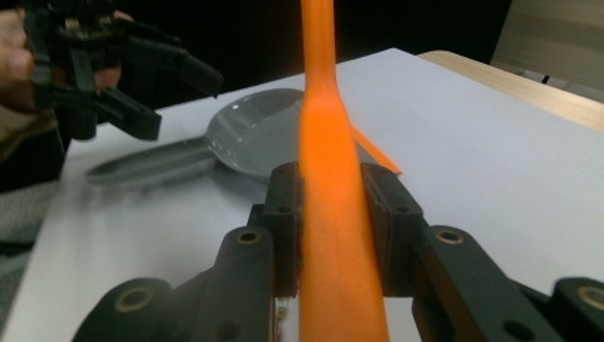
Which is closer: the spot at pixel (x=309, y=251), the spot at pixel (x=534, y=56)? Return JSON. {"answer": "spot at pixel (x=309, y=251)"}
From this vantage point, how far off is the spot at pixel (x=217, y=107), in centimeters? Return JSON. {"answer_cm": 41.8}
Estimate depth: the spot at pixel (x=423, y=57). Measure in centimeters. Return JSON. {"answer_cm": 52.5}
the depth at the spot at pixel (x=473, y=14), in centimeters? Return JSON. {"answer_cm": 100.5}
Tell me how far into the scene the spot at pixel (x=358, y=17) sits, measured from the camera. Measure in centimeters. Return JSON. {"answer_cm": 84.1}
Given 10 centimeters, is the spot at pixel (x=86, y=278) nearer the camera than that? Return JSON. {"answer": false}
